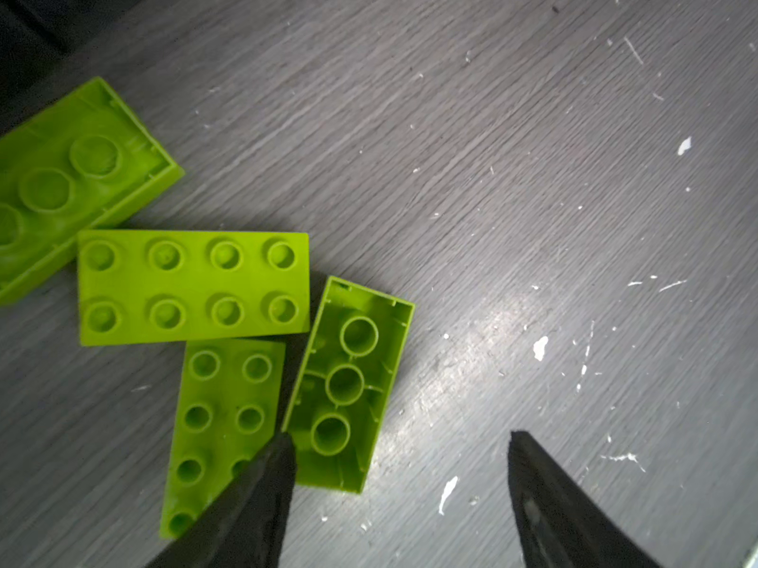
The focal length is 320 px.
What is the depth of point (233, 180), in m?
0.118
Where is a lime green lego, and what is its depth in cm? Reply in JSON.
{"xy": [350, 363], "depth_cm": 10.8}
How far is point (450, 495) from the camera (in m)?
0.143
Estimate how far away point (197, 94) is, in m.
0.115
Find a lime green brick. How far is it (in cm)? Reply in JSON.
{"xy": [166, 285], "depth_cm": 9.5}
